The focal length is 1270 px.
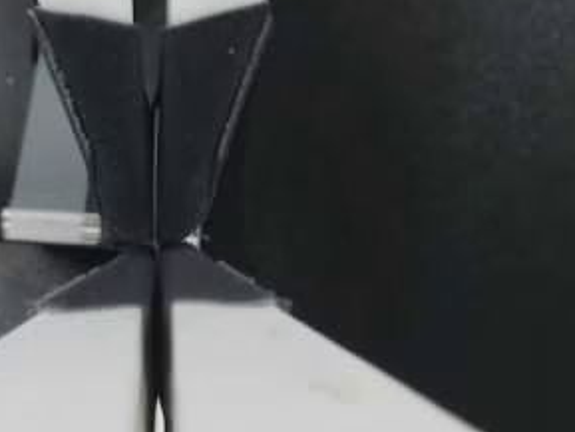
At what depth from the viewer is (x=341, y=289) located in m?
0.38

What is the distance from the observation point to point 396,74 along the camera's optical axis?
392 millimetres

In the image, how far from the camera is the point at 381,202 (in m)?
0.39

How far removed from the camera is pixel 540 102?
39.1 cm

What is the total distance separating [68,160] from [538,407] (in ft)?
0.51

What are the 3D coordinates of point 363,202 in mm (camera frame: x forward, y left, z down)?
(386, -22, -4)

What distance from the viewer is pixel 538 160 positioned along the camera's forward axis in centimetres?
38.8

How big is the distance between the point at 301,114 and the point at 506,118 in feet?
0.20

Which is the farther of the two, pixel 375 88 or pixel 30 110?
pixel 375 88

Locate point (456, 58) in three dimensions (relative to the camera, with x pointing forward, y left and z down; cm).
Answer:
(39.3, -5.0, -4.7)

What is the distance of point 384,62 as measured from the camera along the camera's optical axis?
393 millimetres

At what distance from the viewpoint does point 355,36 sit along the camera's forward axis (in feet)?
1.29

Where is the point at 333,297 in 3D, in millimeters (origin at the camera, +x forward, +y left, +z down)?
(381, -14, 24)

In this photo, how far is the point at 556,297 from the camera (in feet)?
1.25

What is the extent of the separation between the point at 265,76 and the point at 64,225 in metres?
0.10

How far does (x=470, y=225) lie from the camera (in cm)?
38.5

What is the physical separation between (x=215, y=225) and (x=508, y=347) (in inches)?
3.66

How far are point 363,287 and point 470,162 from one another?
4.9 cm

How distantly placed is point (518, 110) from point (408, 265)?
0.06 meters
